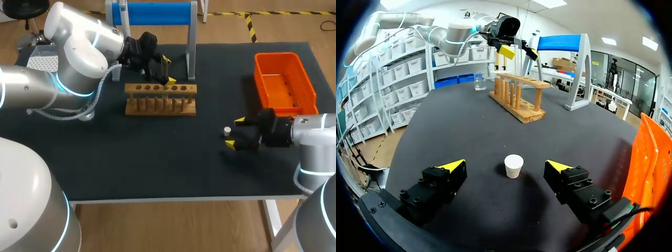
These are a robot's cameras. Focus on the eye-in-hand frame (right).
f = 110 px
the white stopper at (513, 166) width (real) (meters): 0.018
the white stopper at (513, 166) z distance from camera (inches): 4.5
